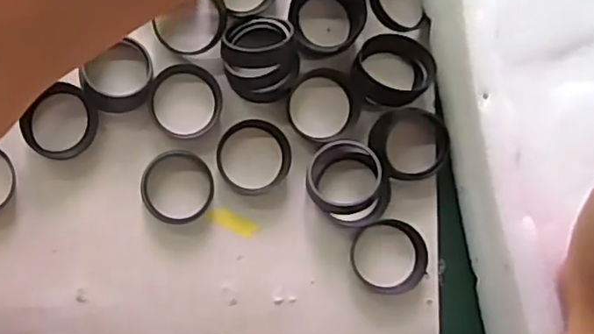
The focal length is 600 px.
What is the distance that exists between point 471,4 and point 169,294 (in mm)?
231

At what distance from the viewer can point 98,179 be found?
13.51 inches

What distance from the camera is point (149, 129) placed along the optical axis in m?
0.351

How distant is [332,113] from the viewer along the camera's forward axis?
1.245 ft

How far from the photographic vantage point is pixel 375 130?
0.380 m

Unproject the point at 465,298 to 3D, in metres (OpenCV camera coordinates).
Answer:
(0.099, 0.081, 0.391)

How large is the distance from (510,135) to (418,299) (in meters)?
0.109

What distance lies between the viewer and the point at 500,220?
35.2 cm

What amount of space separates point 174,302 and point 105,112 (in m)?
0.121

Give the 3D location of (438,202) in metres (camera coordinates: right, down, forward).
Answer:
(0.082, 0.022, 0.389)

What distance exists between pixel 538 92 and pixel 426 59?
6.4 cm

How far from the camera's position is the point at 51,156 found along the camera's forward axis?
1.103 feet

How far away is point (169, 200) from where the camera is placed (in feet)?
1.136

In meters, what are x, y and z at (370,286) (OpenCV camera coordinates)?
(0.042, 0.072, 0.375)

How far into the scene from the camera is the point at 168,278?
1.145 feet

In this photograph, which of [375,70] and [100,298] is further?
[375,70]

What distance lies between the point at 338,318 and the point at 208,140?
133 millimetres

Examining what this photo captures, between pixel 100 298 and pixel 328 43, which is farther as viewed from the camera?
pixel 328 43

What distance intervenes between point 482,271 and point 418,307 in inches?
1.67

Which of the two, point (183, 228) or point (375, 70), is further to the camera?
point (375, 70)

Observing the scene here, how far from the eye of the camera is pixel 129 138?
348mm
